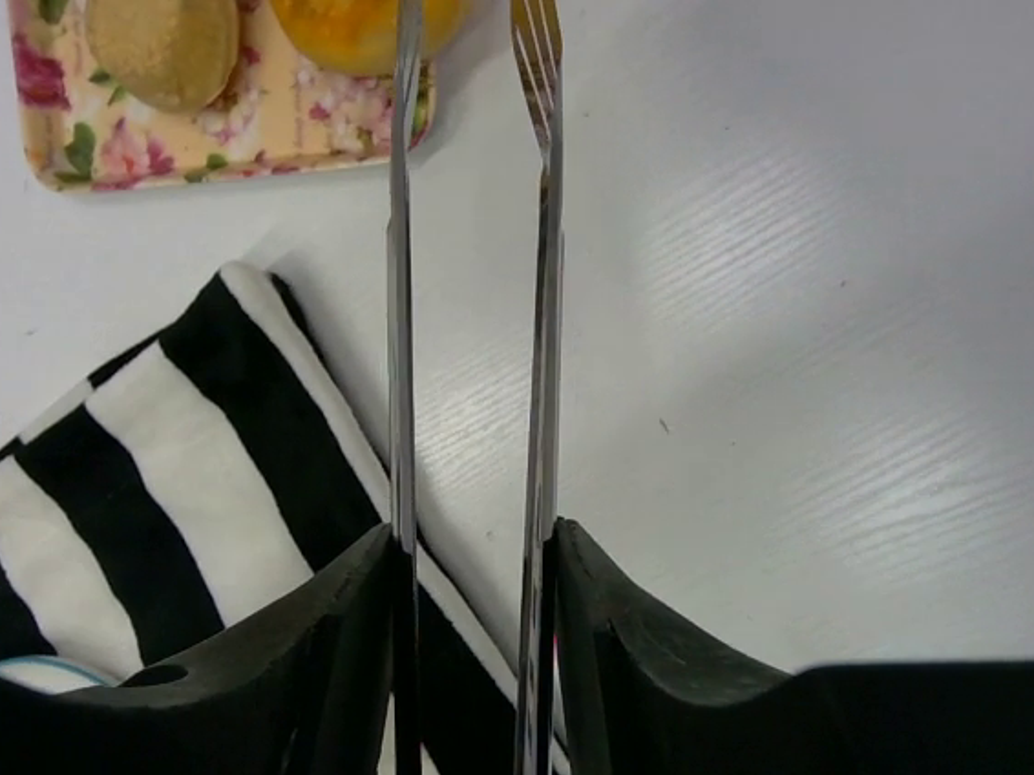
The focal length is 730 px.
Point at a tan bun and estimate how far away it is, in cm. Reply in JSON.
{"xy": [172, 46], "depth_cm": 28.8}
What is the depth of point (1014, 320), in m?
0.26
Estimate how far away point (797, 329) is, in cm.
27.6
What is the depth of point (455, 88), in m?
0.30
